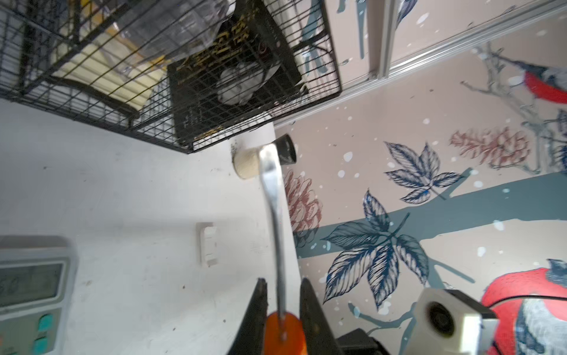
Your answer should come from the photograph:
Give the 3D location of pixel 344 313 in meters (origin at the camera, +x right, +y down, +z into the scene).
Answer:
(0.195, 0.415, 0.630)

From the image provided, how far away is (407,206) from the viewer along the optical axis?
603 mm

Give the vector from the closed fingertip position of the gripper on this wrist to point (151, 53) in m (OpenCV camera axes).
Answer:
(-0.104, -0.140, 0.066)

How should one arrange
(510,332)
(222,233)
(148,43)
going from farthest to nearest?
(510,332) > (222,233) > (148,43)

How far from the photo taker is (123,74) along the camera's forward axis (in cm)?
18.2

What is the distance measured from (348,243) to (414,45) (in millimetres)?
616

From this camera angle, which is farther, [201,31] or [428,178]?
[428,178]

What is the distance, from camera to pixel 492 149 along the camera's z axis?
544mm

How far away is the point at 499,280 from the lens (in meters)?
0.500

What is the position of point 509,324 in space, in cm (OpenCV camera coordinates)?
(54.8, 34.3, 48.2)

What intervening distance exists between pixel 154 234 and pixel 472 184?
74.5 centimetres

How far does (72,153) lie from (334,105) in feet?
2.373

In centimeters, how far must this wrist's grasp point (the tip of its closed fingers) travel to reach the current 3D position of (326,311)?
68.4

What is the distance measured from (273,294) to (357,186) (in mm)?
410

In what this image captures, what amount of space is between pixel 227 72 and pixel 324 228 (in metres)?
0.562

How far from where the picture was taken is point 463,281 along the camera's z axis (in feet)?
1.728

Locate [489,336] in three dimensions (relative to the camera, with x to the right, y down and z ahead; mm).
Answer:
(154, 114, 149)

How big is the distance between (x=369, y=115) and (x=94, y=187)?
2.378 ft

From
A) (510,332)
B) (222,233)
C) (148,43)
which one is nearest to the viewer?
(148,43)

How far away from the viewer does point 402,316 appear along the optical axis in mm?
568

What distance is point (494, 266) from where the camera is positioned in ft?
1.661

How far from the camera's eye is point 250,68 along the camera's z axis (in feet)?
0.888

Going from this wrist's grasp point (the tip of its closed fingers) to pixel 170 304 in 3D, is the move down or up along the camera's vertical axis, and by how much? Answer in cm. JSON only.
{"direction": "down", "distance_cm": 9.6}

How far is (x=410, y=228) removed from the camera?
23.25 inches

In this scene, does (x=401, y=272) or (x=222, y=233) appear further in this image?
(x=401, y=272)

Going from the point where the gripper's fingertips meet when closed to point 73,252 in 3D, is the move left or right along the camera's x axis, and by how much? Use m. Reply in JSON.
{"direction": "left", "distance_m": 0.181}

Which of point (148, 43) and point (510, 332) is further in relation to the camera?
point (510, 332)
